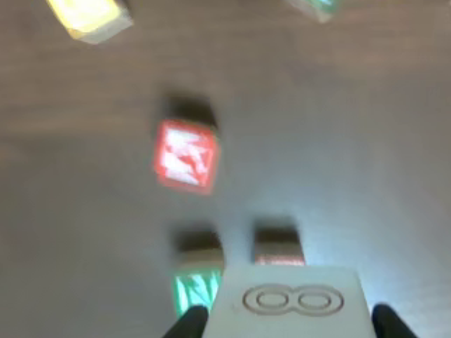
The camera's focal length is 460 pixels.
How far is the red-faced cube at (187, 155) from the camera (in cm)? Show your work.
Physical size ≈ 3.5 cm
Opposite edges: (155, 150), (217, 161)
Apparent size = √((217 − 155)² + (161 − 150)²) = 63 px
Distance = focal length × physical size / apparent size = 460 × 3.5 / 63 = 25.6 cm
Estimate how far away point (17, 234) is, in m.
0.288
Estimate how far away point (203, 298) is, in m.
0.268
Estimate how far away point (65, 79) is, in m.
0.272
